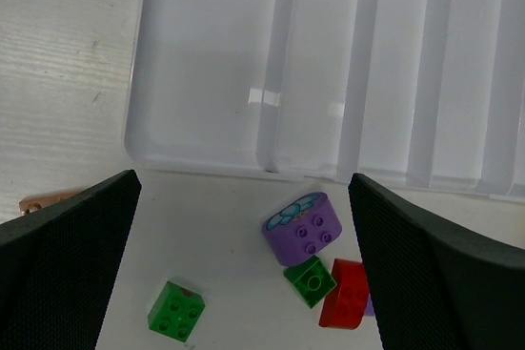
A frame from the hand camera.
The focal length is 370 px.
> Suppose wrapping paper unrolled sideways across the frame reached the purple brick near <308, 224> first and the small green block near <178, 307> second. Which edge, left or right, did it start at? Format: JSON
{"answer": "right"}
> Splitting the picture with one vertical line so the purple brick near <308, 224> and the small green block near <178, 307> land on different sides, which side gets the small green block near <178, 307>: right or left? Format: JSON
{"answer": "left"}
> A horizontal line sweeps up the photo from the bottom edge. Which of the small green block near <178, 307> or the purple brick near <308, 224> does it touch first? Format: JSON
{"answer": "the small green block"}
